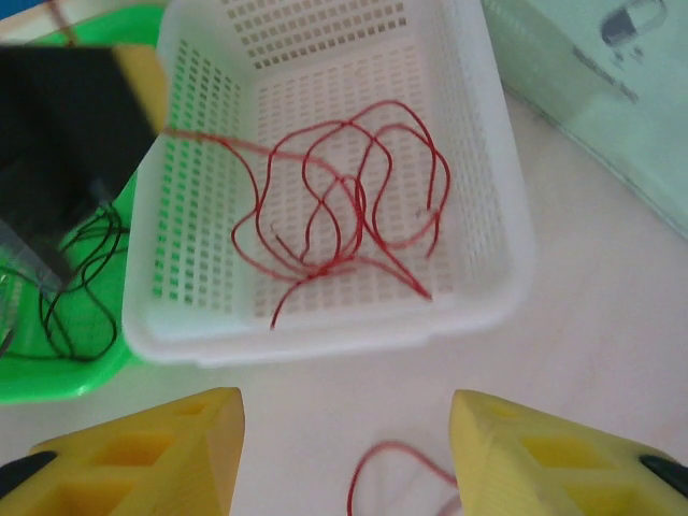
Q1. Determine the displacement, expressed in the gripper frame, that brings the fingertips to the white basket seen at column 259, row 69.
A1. 3.7 inches to the left / 2.0 inches up / 16.6 inches forward.

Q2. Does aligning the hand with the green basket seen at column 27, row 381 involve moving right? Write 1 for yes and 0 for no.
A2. 0

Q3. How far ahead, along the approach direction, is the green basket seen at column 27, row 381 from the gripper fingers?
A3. 6.4 inches.

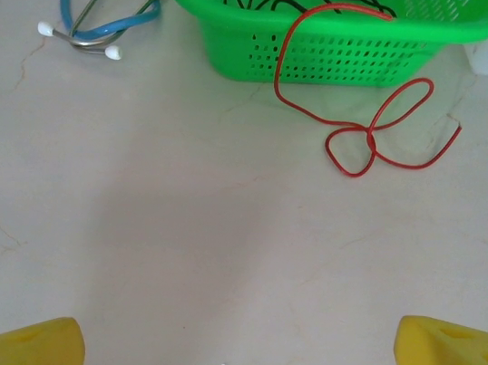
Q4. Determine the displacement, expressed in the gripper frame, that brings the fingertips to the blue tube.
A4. 4.5 inches to the left / 3.0 inches up / 11.0 inches forward.

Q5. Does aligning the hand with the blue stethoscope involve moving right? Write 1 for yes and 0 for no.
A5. 0

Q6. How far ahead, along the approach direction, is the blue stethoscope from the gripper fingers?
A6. 10.8 inches.

